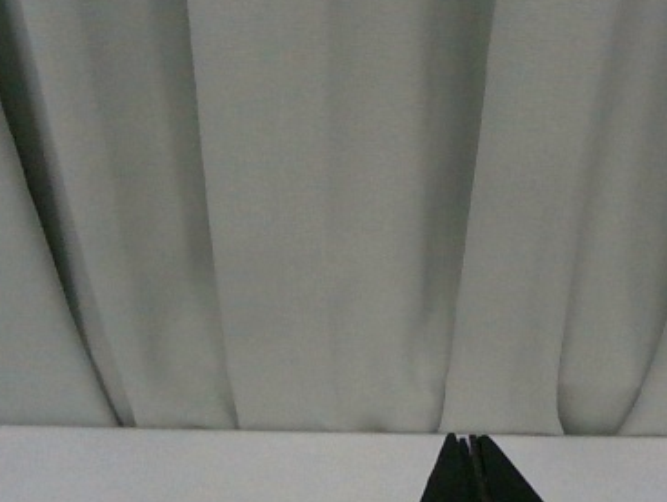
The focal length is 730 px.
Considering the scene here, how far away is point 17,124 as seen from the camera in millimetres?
418

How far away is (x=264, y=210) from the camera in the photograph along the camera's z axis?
0.392 metres

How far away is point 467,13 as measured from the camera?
1.141ft

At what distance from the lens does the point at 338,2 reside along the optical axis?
33.3cm

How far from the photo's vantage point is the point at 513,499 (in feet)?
0.261

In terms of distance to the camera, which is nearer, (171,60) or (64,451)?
(171,60)

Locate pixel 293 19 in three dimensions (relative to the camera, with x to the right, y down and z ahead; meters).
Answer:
(-0.017, -0.103, 0.330)

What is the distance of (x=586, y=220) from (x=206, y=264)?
22.2cm

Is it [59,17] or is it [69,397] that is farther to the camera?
[69,397]

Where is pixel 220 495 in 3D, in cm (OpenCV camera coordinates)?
(-7.4, 16.2, 47.5)

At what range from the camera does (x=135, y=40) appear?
360 mm

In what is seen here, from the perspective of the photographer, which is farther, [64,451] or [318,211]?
[64,451]

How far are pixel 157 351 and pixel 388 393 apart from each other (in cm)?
15.6

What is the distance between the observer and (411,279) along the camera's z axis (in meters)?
0.430

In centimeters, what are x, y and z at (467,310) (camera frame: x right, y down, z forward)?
(8.0, 3.5, 42.7)

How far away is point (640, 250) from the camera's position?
1.346 feet

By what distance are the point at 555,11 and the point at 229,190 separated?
0.181 m

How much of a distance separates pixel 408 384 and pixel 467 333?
0.223 ft

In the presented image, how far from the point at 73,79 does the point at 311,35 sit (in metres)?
0.118

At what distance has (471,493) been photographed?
0.270ft

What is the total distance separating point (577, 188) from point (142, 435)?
1.140ft
